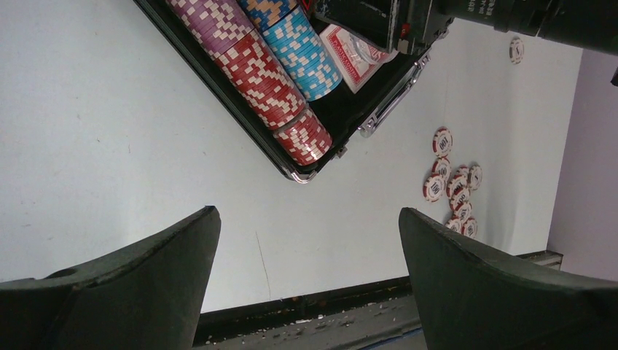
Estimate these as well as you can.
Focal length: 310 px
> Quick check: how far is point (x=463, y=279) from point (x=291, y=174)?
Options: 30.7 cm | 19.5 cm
19.5 cm
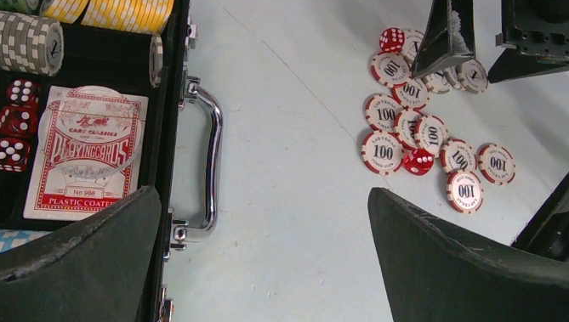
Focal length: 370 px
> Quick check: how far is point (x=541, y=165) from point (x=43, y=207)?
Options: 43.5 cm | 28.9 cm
43.5 cm
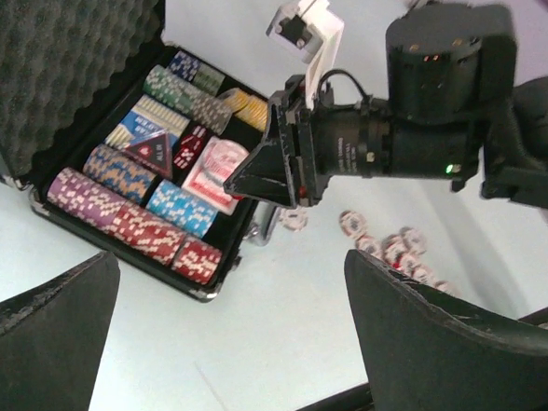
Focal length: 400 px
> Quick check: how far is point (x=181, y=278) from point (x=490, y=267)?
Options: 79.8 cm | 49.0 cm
49.0 cm
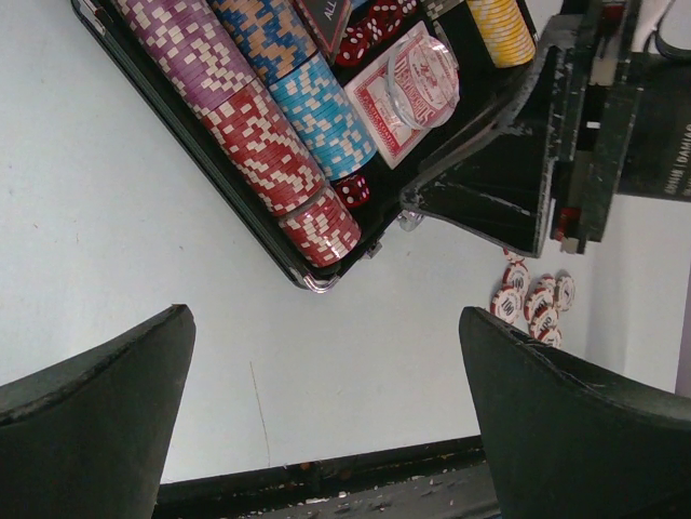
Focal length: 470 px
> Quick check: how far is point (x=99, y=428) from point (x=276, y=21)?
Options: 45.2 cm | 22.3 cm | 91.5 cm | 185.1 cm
22.3 cm
